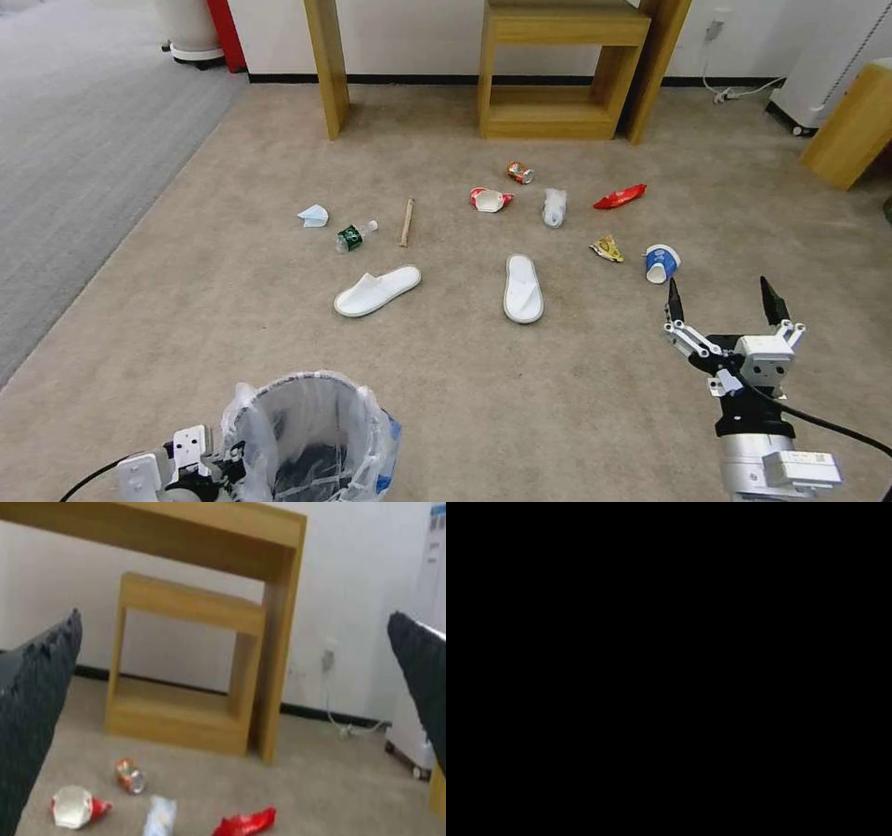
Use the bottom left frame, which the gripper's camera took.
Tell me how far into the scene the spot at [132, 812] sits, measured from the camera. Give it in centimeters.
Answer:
Roughly 108.5 cm
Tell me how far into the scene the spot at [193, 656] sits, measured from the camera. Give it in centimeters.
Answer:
Roughly 207.5 cm
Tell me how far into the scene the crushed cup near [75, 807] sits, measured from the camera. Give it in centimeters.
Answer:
Roughly 98.0 cm
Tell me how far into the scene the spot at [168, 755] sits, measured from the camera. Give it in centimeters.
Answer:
Roughly 143.2 cm
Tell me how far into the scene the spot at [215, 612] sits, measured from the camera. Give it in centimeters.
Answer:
Roughly 147.2 cm
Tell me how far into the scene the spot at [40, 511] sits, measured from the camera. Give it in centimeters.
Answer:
Roughly 156.5 cm
